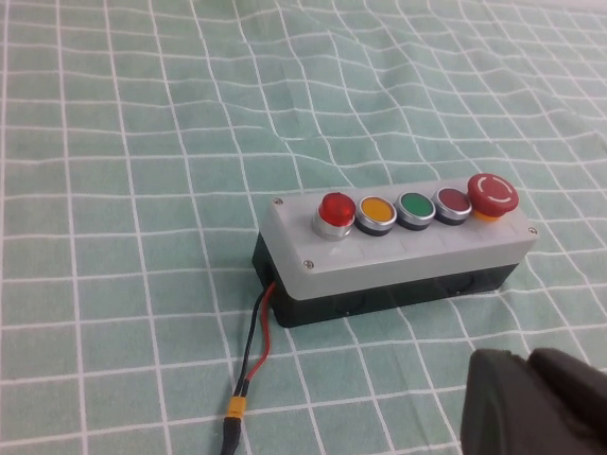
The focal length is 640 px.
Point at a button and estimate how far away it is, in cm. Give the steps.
Position in the image: (376, 214)
Opposite edges: (357, 210), (393, 222)
Size in pixels = sqrt((393 - 357)^2 + (222 - 210)^2) = 38 px
Physical size ≈ 2.6 cm
Depth = focal length * physical size / size in pixels = 640 * 2.6 / 38 = 43.8 cm
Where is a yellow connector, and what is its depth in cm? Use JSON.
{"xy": [239, 403], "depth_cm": 40.8}
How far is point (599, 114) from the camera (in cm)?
75.9
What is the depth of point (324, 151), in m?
0.606
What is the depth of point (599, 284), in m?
0.564
